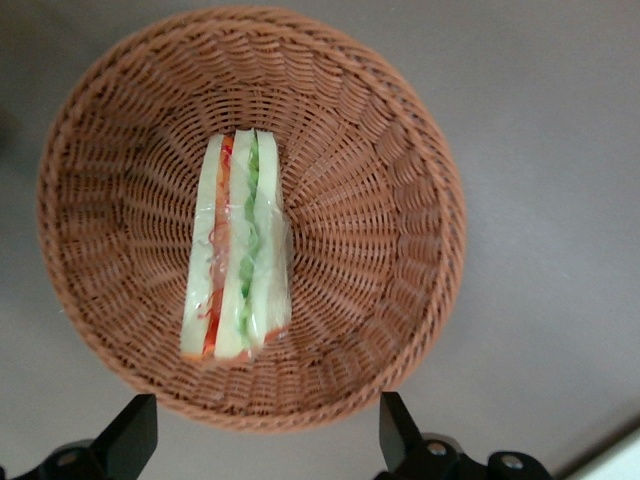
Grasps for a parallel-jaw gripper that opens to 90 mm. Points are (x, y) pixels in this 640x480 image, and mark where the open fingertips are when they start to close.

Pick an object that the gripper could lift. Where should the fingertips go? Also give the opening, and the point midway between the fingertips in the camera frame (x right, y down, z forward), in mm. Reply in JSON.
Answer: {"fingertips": [[175, 275], [296, 273]], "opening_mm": 72, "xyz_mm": [-51, 17, 224]}

